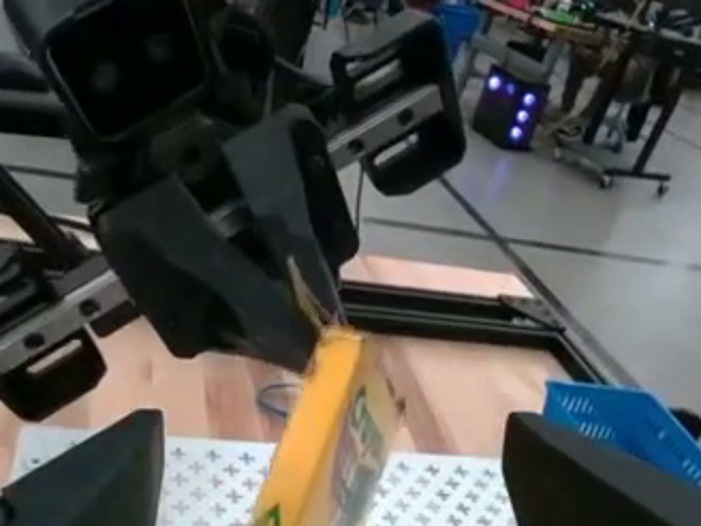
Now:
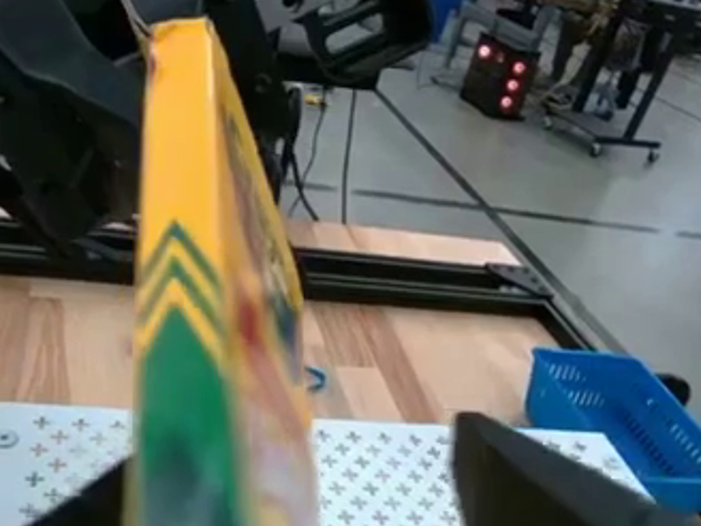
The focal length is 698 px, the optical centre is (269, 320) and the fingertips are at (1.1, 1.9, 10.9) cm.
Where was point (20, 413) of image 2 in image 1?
[52, 437]
